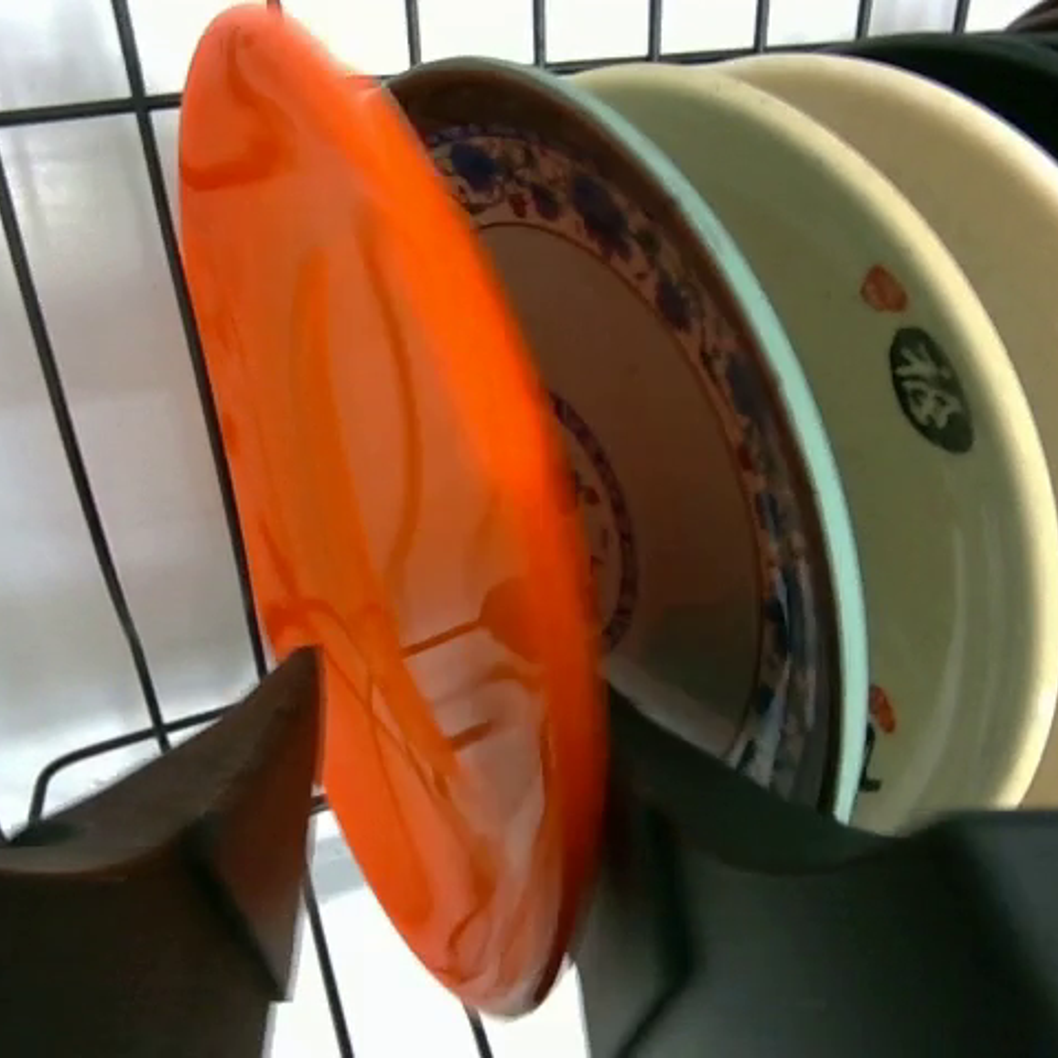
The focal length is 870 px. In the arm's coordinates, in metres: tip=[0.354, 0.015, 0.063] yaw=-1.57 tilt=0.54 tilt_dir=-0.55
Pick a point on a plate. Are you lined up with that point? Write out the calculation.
Plate: at (1054, 274)
Spot straight below the gripper: (343, 508)
Offset right in the picture ≈ 0.065 m
Offset up in the picture ≈ 0.067 m
Picture right, in the arm's axes = (cos(yaw), sin(yaw)) = (cos(-1.57), sin(-1.57)) = (0.001, -1.000)
Picture up, in the arm's axes = (-sin(yaw), cos(yaw)) = (1.000, 0.001)
Move = offset right * picture right + offset up * picture up = 0.065 * (0.001, -1.000) + 0.067 * (1.000, 0.001) = (0.067, -0.065) m
Target = tip + move = (0.354, 0.015) + (0.067, -0.065) = (0.421, -0.050) m
Length of the move = sqrt(0.067^2 + (-0.065)^2) = 0.093 m
Lined up (within 0.02 m)? 0.093 >= 0.02, so no
